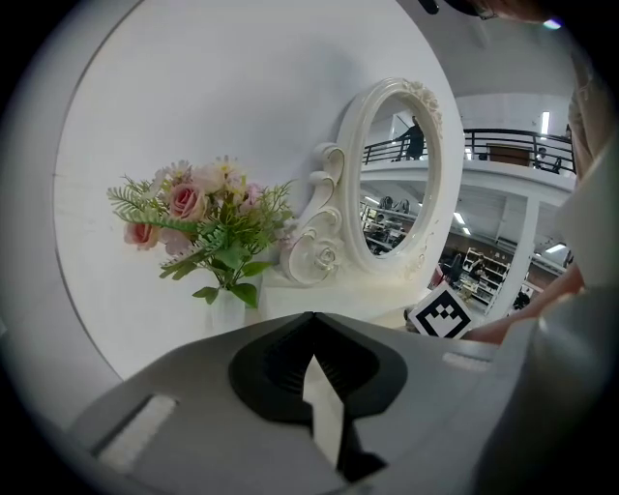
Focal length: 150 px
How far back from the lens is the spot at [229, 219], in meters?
0.147
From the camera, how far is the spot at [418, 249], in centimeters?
53.9
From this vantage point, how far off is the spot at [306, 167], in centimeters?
28.7
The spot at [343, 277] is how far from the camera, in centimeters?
39.4
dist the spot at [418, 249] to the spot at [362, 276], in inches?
13.0
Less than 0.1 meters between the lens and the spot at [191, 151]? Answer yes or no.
No
